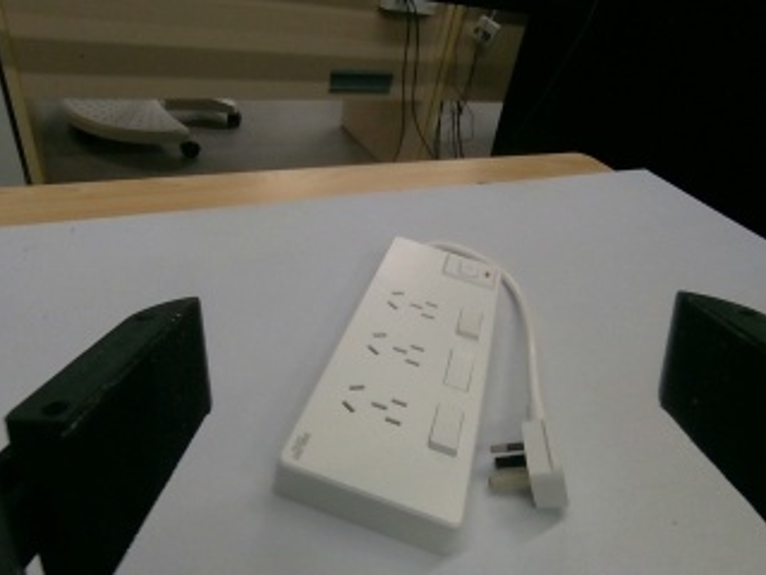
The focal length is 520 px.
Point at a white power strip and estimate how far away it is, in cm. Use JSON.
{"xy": [374, 461], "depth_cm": 23.7}
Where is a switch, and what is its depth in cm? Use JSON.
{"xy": [448, 415], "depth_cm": 26.4}
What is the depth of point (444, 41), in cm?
163.1
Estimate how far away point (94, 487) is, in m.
0.07
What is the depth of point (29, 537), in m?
0.06
